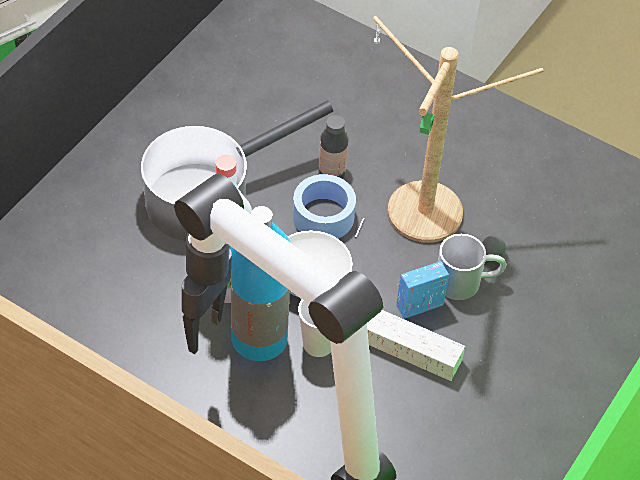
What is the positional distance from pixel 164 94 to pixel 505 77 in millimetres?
1323

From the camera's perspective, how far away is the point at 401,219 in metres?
2.511

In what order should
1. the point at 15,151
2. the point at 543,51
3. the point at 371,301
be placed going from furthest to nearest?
the point at 543,51, the point at 15,151, the point at 371,301

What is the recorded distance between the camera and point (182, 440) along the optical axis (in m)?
1.688

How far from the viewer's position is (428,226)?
98.60 inches

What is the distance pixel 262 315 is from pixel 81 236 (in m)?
0.399

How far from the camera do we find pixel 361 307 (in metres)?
1.798

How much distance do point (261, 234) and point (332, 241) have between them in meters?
0.578

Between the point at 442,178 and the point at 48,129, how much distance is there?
26.14 inches

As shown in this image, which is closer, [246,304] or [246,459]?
[246,459]

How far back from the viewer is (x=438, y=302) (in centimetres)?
241.3

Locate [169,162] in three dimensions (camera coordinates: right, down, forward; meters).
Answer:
(-0.252, -0.130, 2.552)

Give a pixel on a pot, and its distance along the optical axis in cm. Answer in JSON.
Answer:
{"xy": [196, 162], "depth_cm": 257.4}

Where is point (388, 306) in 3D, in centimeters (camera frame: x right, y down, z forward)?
(10.9, 10.6, 242.1)

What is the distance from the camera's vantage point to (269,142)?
249.4 centimetres

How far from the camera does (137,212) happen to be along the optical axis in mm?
2515

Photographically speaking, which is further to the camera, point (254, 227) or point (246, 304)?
point (246, 304)

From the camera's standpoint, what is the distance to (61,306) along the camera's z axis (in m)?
2.396
